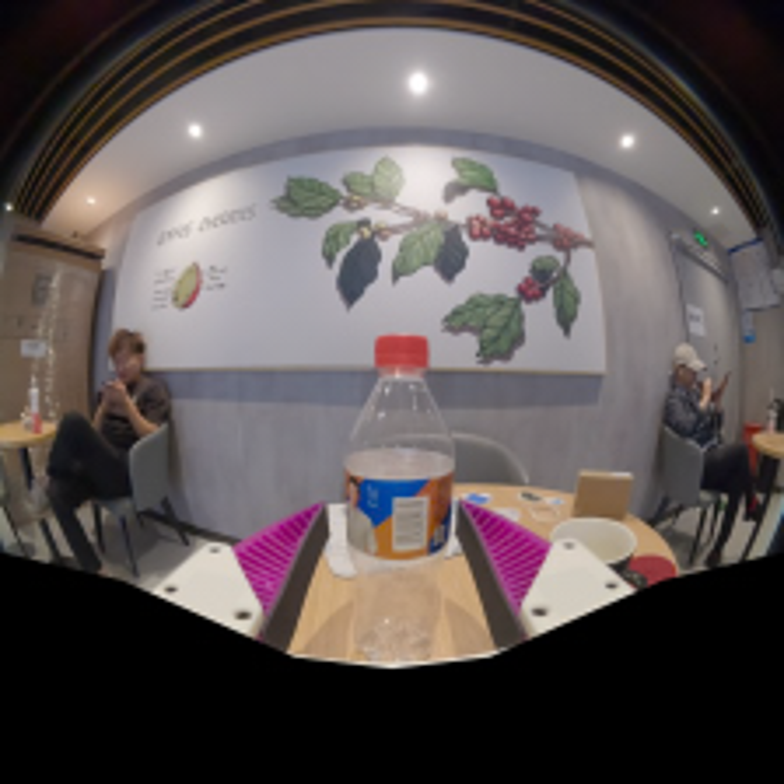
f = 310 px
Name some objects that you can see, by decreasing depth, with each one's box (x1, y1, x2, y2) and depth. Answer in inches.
botanical wall picture: [273, 158, 592, 364], 51.2 in
gray chair: [452, 430, 528, 486], 44.8 in
gray chair: [91, 424, 189, 578], 41.2 in
brown cardboard box: [570, 472, 634, 522], 15.6 in
white napkin: [326, 504, 518, 578], 13.5 in
white bowl: [550, 518, 637, 567], 7.8 in
red round object: [374, 336, 430, 368], 6.7 in

